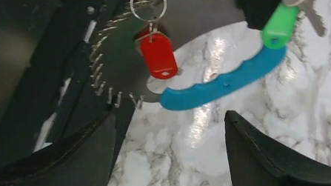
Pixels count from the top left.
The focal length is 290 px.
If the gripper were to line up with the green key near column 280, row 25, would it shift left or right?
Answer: Right.
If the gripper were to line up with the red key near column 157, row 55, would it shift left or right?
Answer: Left.
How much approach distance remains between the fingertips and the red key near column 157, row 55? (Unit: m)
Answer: Around 0.066 meters.
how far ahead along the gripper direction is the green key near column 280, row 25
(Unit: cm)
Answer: Around 7.2 centimeters.
